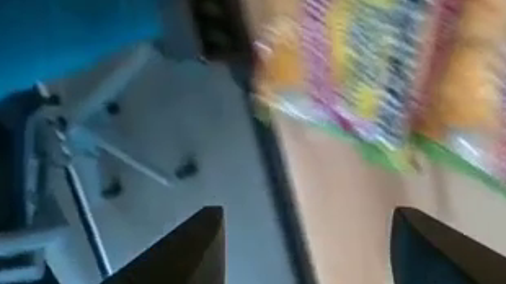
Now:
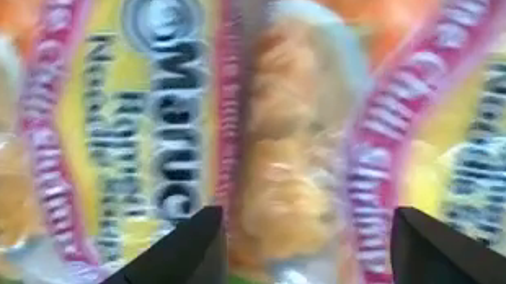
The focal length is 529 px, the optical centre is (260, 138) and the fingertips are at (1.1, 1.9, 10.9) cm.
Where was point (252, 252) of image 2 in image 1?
[436, 120]
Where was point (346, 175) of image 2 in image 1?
out of view
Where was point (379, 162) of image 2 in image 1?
out of view
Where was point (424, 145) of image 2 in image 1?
out of view
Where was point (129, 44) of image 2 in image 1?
out of view
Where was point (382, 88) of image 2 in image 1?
out of view
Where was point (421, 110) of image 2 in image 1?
out of view
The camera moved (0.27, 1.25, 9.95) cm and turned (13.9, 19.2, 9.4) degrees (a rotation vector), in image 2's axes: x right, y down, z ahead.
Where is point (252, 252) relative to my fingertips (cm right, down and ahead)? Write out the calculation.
In image 1: (436, 120)
Lens distortion: small
With the camera's turn undone = (436, 120) rotated by (-13.9, -19.2, -9.4) degrees = (259, 235)
Disparity in y = 235 - 252 = -17 px
Pixels from centre = 235 - 138 = 97 px
Depth = (focal length · move down - pixels from centre · move ahead) / disparity = (529 · 1.25 - 97 · 9.95) / (-17) = (661.25 - 965.15) / (-17) = -303.9 / (-17) = 17.9 cm
Right of the camera = (x - centre x) · depth / focal length = (252 - 260) · 17.9 / 529 = -0.3 cm
Down from the camera = (y - centre y) · depth / focal length = (252 - 138) · 17.9 / 529 = 3.9 cm
From the fingertips = (right, down, depth) - fingertips = (-0.3, 3.9, 17.9) - (1.1, 1.9, 10.9) = (-1.4, 2.0, 7.0) cm
Between the fingers? no
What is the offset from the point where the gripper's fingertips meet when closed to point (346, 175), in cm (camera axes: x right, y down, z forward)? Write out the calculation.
In image 1: out of view, so can't triangulate
Depth by eye ≈ 15.2 cm
Right of the camera = (x - centre x) · depth / focal length = (346 - 260) · 15.2 / 529 = 2.5 cm
Down from the camera = (y - centre y) · depth / focal length = (175 - 138) · 15.2 / 529 = 1.1 cm
From the fingertips = (right, down, depth) - fingertips = (2.5, 1.1, 15.2) - (1.1, 1.9, 10.9) = (1.4, -0.8, 4.3) cm
Between the fingers? no
